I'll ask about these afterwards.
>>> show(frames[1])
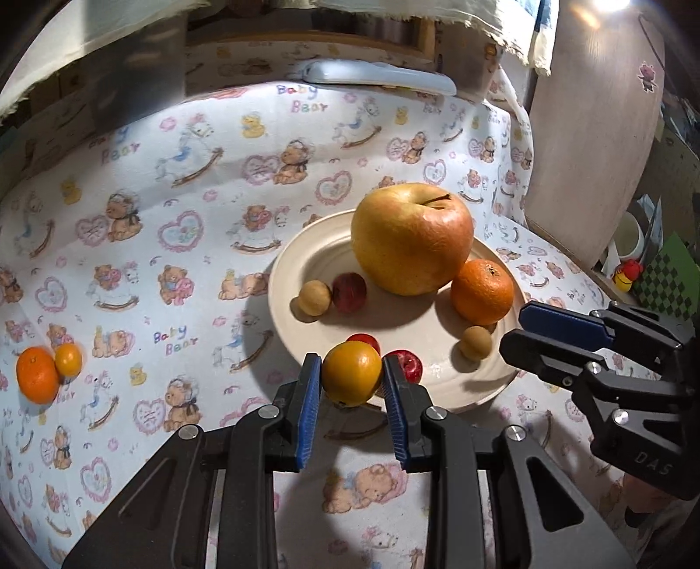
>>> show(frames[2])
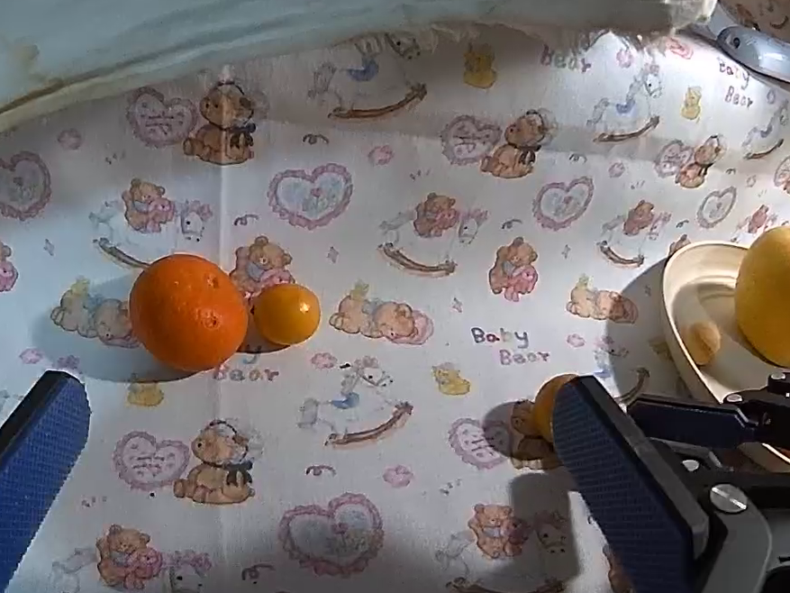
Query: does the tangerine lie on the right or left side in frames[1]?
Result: right
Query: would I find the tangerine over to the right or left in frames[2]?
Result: left
